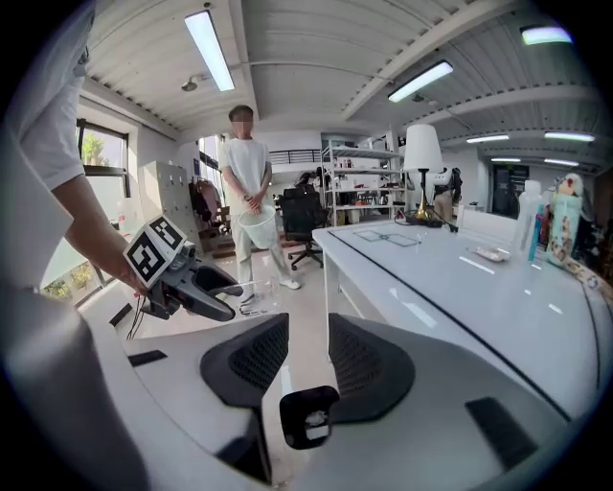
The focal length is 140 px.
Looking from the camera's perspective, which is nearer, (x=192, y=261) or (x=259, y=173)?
(x=192, y=261)

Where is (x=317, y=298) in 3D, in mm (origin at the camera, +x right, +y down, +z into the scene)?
(76, 518, 1317)

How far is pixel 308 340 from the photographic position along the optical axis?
0.888 m

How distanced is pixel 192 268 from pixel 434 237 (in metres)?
0.580

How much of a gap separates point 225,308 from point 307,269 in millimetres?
1713

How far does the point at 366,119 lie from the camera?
9.275ft

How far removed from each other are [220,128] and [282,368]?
3.979 m

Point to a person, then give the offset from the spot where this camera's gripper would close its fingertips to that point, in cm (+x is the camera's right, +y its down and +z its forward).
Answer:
(245, 177), offset (-48.9, -56.7, 90.9)

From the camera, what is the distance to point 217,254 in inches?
102.17

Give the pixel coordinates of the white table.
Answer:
(460, 279)

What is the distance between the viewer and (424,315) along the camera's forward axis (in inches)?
4.83

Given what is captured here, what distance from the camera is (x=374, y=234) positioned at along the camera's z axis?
41.7 cm

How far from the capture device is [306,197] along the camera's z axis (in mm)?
2323

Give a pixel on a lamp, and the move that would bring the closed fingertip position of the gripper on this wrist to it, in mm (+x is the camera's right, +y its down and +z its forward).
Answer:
(421,152), offset (406, -376, 279)

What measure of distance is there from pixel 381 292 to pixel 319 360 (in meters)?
0.856

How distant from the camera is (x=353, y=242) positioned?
372 mm

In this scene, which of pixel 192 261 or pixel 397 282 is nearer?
pixel 397 282

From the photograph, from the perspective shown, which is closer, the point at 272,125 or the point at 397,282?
the point at 397,282

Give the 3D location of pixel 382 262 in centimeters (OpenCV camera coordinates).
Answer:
(13.5, 3.4, 24.9)

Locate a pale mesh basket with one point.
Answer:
[258, 228]

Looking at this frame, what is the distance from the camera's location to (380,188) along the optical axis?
3.001 m
